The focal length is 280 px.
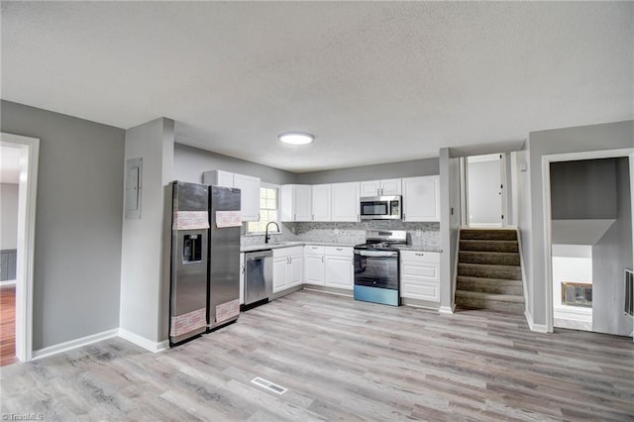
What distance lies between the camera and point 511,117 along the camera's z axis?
298 centimetres

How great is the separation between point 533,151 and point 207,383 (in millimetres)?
4430

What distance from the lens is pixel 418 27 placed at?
5.20ft

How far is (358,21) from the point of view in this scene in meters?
1.53

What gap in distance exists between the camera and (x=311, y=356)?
2834 mm

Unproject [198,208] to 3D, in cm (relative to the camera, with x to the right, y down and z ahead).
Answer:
(-141, -3, 329)

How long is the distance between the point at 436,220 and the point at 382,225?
107cm

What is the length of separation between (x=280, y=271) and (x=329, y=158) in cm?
221

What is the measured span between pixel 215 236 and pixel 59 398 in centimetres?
190

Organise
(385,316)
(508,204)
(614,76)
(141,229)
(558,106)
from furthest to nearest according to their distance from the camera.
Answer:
(508,204) > (385,316) > (141,229) > (558,106) > (614,76)

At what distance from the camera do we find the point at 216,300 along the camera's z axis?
11.4 feet

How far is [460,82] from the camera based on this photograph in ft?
7.30

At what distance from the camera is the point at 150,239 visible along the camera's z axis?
3.07 metres

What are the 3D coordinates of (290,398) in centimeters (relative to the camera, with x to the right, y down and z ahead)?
(-20, 146, 215)

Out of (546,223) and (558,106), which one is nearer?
(558,106)

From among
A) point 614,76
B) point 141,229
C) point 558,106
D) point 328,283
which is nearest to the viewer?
point 614,76

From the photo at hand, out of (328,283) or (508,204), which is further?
(508,204)

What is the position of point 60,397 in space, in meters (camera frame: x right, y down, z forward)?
(-2.00, 1.46, 2.15)

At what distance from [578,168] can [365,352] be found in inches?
157

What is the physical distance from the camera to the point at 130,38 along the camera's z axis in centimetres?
168

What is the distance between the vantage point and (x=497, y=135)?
3.58 metres

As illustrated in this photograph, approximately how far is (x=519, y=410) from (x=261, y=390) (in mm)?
1940

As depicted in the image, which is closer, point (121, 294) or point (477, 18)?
point (477, 18)
